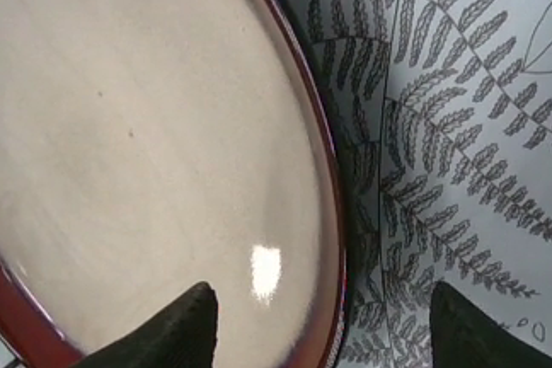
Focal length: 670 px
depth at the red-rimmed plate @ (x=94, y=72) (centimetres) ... 19.9
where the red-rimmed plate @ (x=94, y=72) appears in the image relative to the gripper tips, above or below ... above
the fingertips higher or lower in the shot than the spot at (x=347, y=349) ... higher
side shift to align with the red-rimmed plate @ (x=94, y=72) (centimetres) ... left 6.9
